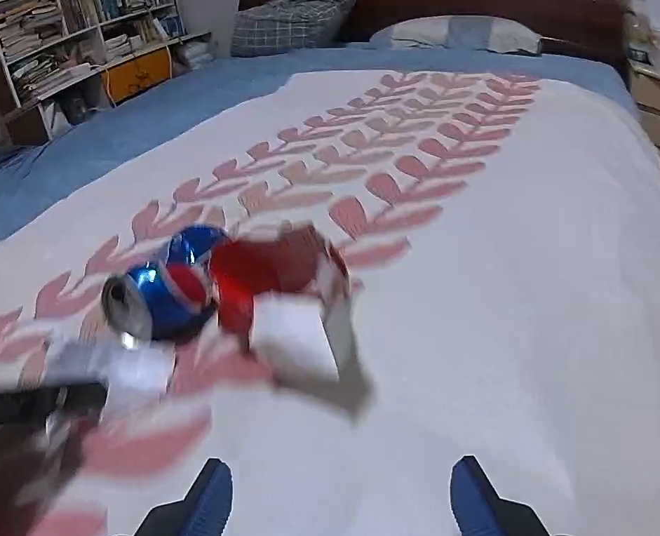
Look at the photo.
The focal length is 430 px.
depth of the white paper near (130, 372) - 0.23 m
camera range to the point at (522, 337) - 0.21 m
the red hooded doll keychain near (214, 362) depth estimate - Not found
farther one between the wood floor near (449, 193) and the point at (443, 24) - Not in the image
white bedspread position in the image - (481, 298)
